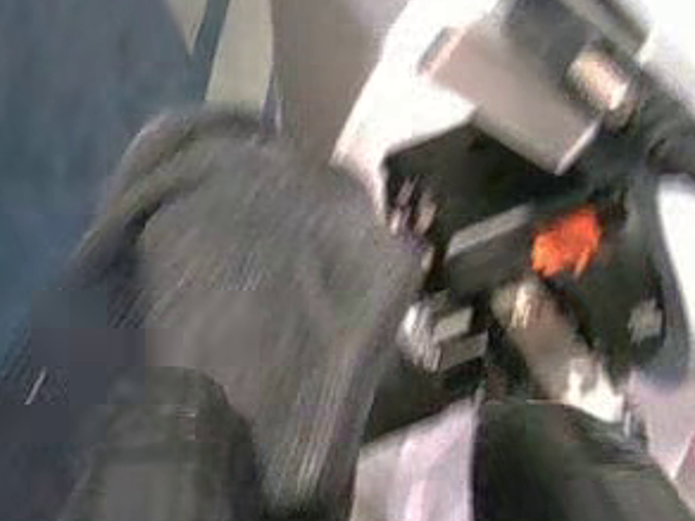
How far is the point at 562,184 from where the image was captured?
0.496ft

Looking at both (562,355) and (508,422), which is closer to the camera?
(508,422)

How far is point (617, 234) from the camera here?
149mm

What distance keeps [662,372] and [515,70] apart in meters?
0.059

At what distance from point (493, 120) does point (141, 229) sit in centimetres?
5.5

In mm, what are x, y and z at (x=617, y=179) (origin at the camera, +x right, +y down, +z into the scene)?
(40, -12, 148)

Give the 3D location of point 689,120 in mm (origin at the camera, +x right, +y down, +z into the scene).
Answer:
(49, -20, 145)

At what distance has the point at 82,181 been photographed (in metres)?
0.294

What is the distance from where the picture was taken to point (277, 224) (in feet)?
0.456

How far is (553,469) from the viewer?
8.1cm

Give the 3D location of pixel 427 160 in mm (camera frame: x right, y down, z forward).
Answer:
(12, -16, 155)

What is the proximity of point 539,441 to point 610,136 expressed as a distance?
0.221ft

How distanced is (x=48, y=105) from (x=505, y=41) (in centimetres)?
17.6

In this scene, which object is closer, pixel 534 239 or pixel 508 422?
pixel 508 422

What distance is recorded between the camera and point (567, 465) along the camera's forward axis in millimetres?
81

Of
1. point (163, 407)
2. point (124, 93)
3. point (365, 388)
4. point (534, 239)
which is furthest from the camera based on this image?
point (124, 93)

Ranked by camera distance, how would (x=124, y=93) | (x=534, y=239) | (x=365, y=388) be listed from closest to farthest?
(x=365, y=388), (x=534, y=239), (x=124, y=93)

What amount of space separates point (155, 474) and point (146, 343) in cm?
6.5

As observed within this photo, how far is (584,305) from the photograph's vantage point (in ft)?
0.495

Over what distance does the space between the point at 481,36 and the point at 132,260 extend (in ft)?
0.199

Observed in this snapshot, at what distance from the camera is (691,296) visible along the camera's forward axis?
0.479 feet

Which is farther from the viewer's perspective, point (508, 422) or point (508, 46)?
point (508, 46)

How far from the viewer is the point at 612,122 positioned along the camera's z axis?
0.453 ft
